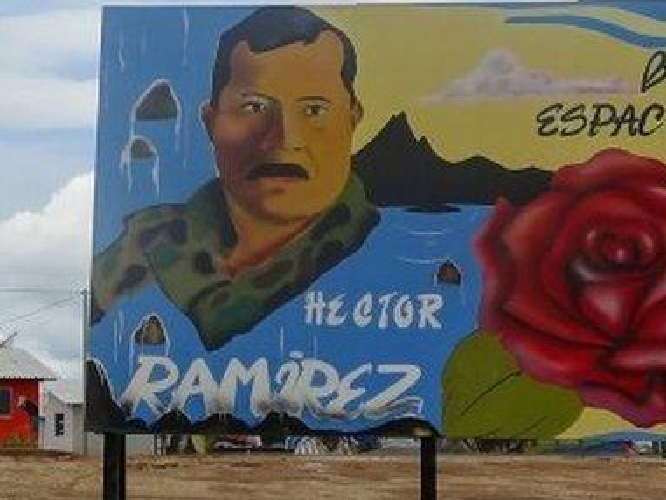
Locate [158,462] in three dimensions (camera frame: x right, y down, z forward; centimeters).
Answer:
(-508, 618, 4305)

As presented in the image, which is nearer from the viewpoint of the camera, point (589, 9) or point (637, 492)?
point (589, 9)

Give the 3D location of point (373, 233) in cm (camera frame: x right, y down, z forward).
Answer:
(24, -10, 897)

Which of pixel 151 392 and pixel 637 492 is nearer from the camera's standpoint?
pixel 151 392

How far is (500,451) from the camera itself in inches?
2441

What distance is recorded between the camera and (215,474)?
37325mm

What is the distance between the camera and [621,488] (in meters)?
35.7

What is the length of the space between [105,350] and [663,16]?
390 cm

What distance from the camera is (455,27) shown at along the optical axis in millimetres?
9084

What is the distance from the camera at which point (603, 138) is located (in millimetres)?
9038

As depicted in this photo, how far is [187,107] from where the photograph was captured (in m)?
9.12

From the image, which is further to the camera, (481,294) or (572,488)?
(572,488)

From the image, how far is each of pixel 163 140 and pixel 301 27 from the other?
109 cm

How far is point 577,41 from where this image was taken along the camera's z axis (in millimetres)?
9075

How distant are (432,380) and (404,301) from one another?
1.63 feet

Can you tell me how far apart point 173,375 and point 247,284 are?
2.30ft

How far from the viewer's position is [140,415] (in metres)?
8.86

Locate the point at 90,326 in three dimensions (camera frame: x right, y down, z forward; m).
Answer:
(-1.48, 0.46, 9.02)

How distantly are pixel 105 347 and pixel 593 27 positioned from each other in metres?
3.51

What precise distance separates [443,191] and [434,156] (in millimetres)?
222

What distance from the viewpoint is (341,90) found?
910cm
